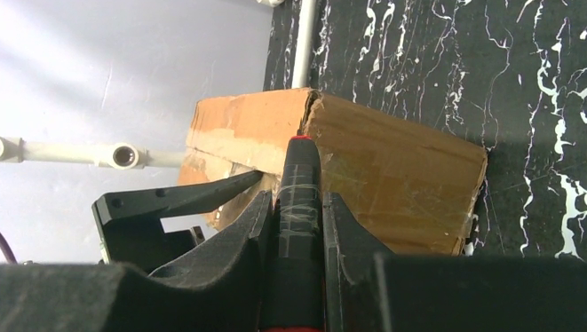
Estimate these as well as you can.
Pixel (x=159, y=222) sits 322 mm from the camera.
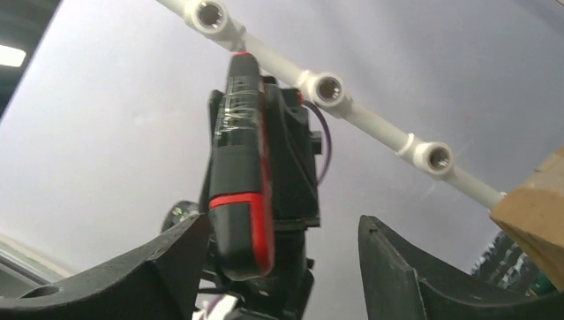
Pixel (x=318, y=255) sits 795 mm from the camera.
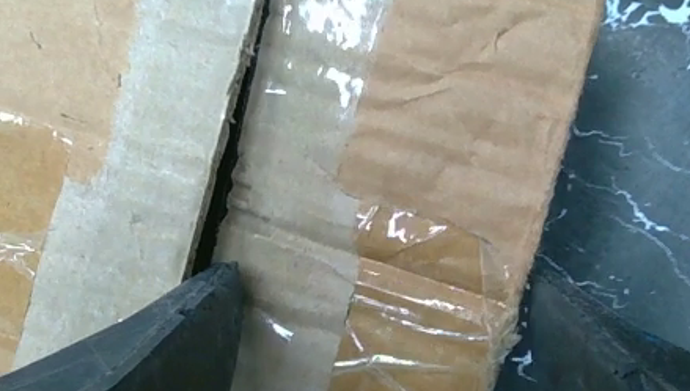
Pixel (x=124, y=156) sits 141 mm from the camera.
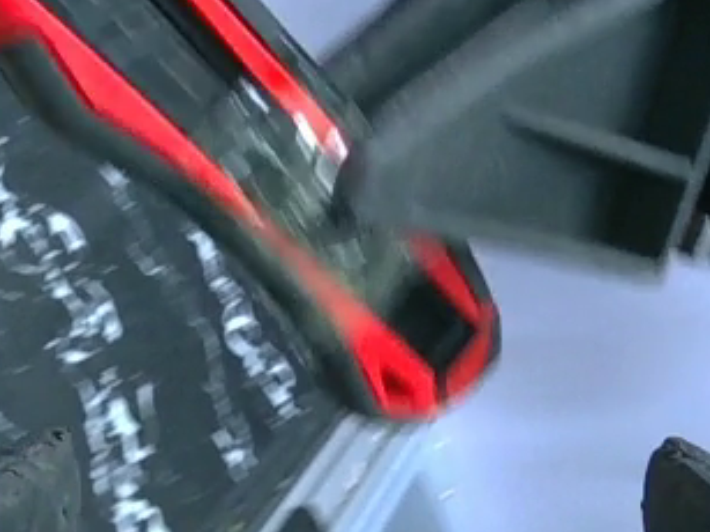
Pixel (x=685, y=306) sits 711 mm from the camera.
